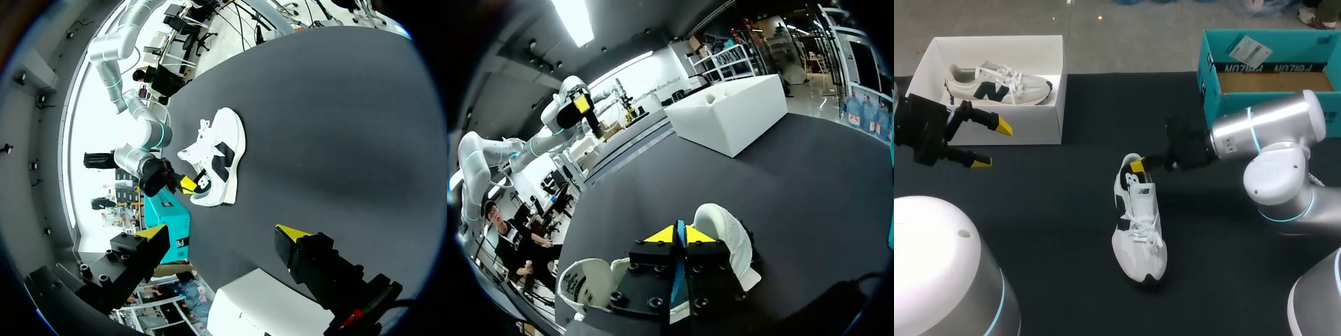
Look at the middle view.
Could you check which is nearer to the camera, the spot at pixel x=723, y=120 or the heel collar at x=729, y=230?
The heel collar at x=729, y=230
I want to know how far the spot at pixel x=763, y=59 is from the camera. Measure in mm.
About 2353 mm
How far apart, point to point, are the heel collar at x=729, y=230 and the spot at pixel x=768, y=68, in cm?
About 402 cm
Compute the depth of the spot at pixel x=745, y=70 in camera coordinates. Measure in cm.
About 306 cm
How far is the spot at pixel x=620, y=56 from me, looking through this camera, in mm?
About 3192 mm
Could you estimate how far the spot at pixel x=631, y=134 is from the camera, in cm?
About 154 cm
